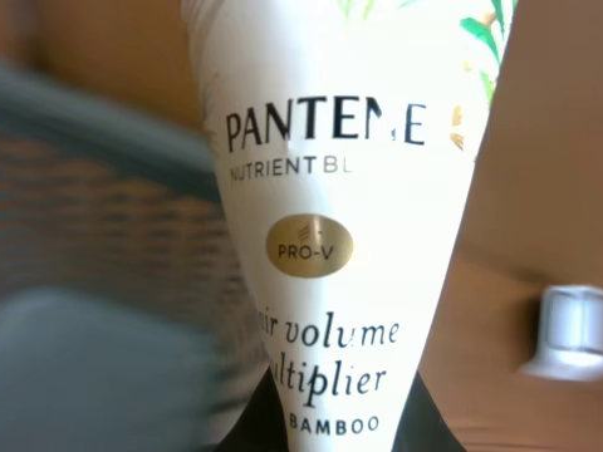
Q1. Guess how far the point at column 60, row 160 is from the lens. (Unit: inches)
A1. approx. 11.1 inches

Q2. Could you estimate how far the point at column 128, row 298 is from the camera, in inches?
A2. approx. 16.5 inches

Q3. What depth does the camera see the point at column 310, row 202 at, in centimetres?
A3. approx. 5.4 centimetres

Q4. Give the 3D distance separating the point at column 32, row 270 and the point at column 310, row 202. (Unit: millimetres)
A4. approx. 428 millimetres

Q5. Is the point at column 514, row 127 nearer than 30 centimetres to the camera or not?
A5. no

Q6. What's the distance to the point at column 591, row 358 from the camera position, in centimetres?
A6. approx. 58.1 centimetres

